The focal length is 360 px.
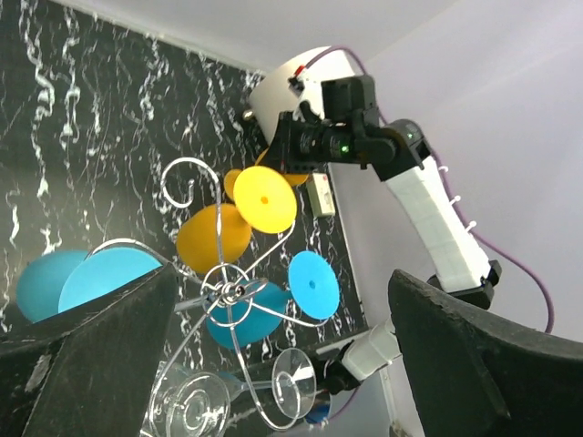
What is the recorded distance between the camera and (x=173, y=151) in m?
0.703

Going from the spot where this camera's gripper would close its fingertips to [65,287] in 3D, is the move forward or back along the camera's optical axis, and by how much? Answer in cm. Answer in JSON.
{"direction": "forward", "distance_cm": 7.3}

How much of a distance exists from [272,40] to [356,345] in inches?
28.80

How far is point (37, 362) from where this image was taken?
0.066 meters

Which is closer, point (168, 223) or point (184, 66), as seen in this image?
point (168, 223)

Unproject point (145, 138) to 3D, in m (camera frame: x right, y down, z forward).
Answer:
(-0.262, -0.154, 0.667)

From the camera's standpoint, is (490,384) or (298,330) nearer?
(490,384)

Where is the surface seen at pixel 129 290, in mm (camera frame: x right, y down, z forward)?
(-46, 21, 106)

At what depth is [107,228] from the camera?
0.577 meters

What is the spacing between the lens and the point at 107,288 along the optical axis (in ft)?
0.782

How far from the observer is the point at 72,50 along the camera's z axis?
0.619m

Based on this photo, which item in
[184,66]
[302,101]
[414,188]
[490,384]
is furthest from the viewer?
[184,66]

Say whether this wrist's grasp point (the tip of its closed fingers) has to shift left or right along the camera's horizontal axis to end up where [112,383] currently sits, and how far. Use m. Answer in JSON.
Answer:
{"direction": "left", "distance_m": 0.045}

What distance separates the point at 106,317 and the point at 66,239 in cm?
52.3

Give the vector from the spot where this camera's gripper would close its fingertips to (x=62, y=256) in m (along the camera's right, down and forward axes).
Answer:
(-0.204, 0.014, 0.179)

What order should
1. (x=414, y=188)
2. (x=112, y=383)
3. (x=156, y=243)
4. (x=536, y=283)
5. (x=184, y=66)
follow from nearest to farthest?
1. (x=112, y=383)
2. (x=414, y=188)
3. (x=156, y=243)
4. (x=536, y=283)
5. (x=184, y=66)

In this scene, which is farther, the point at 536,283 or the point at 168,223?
the point at 536,283

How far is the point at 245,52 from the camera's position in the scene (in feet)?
2.939

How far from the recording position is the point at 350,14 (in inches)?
33.44

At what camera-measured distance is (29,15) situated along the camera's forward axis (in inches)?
23.07

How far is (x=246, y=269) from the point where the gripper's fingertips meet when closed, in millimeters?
589

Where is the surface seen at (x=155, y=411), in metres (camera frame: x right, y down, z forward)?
(-0.086, 0.126, 0.235)

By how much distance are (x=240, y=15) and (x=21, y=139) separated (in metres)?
0.517

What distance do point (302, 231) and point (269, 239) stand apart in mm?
118

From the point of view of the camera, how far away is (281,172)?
1.875 feet

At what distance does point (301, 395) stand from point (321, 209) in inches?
24.51

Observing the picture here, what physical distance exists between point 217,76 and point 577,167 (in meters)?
0.771
